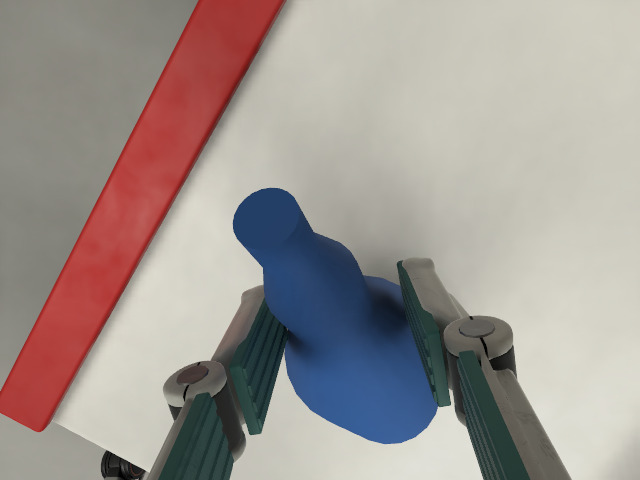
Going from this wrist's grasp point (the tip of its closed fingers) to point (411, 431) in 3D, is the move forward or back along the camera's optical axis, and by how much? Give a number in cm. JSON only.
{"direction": "forward", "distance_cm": 8.9}

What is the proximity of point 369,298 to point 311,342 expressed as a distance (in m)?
0.02

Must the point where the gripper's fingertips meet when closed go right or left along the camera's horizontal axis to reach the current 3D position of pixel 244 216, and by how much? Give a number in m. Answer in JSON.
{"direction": "left", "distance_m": 0.025}

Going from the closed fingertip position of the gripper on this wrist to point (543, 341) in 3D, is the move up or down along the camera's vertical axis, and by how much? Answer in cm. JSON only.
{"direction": "down", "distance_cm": 3.9}

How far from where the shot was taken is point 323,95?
27.9 cm

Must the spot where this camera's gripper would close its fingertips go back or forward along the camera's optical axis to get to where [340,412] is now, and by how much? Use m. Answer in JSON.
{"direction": "forward", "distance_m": 0.021}

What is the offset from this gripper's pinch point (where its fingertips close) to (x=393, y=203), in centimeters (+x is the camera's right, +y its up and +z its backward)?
(3.8, 5.2, -12.6)

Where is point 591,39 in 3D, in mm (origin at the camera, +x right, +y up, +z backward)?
(151, 111, -264)

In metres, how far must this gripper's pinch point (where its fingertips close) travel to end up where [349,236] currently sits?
0.14

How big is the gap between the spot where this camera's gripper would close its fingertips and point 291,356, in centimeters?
3.4

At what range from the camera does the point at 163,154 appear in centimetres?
28.4

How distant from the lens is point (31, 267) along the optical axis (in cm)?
115.4

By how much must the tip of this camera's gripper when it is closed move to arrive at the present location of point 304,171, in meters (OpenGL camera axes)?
(-0.017, 0.071, -0.123)

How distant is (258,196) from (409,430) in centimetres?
18.8

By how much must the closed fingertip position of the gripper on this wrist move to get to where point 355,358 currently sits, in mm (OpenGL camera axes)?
(5, -12, 5)

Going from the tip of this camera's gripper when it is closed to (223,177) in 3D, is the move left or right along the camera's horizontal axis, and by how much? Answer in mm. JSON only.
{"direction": "left", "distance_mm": 68}

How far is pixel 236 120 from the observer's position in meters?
0.29

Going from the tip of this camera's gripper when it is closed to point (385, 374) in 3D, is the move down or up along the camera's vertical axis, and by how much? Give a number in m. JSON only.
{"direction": "down", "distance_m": 0.021}

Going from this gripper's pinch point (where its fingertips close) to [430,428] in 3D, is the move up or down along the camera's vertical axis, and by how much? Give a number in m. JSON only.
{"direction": "down", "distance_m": 0.107}
